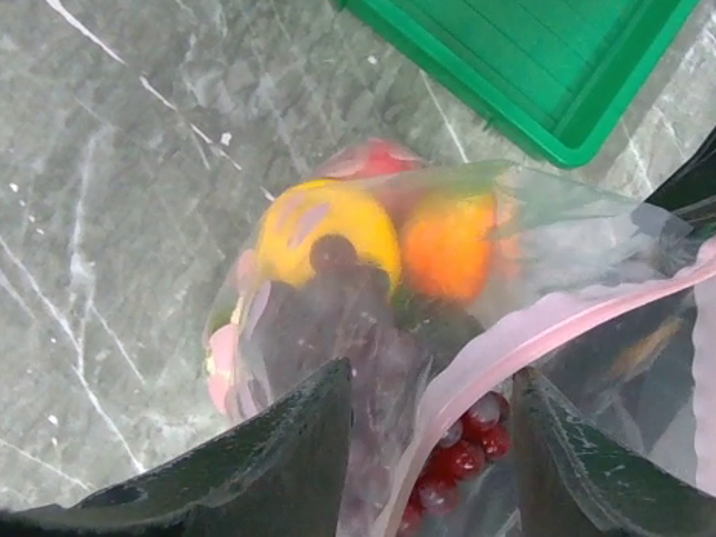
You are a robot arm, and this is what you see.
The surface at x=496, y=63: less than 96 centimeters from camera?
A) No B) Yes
B
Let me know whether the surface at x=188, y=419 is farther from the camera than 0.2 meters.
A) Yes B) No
A
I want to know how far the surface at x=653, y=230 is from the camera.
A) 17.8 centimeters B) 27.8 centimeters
A
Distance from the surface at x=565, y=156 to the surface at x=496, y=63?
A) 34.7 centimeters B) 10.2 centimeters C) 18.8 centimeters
B
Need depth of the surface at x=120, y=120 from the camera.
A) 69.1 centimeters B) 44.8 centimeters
B
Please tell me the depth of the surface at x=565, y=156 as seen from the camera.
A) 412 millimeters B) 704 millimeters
A
